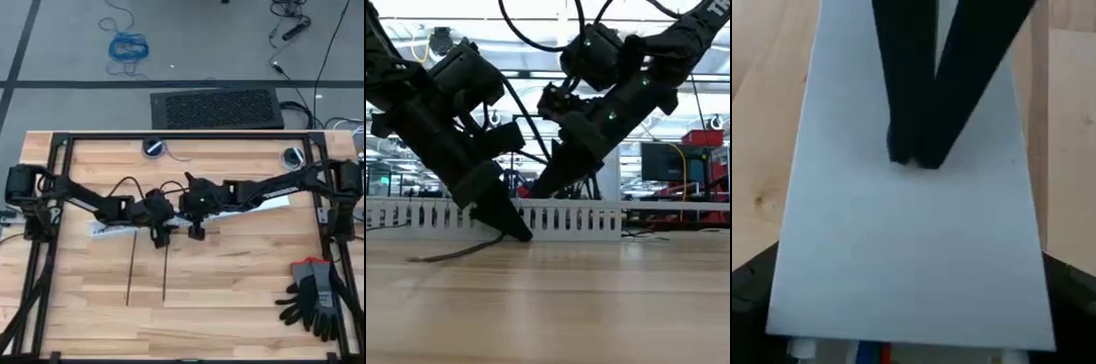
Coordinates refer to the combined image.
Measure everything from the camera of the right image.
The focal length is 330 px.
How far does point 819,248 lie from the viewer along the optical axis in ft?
0.216

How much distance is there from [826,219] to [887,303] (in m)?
0.021

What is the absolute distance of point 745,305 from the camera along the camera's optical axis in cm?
5.4

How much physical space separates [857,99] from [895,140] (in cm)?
1.9

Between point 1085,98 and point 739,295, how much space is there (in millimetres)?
136

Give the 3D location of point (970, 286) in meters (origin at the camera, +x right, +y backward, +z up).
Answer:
(0.011, -0.067, -0.021)

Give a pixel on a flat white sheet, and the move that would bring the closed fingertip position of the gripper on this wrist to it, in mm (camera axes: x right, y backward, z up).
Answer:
[911, 243], offset (5, 40, 7)

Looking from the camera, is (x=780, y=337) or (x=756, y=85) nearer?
(x=780, y=337)

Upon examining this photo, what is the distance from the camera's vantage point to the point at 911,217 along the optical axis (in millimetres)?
72

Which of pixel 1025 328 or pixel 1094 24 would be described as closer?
pixel 1025 328

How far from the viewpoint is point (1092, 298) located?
0.216 ft

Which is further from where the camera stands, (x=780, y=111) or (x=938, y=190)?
(x=780, y=111)

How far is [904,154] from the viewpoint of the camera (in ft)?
0.245

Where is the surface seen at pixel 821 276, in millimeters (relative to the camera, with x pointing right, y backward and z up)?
(-19, -63, -19)

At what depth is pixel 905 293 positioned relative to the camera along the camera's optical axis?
0.065 meters

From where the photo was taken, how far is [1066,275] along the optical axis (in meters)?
0.076

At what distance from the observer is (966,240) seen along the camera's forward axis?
71 millimetres

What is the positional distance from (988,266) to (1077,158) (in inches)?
2.89
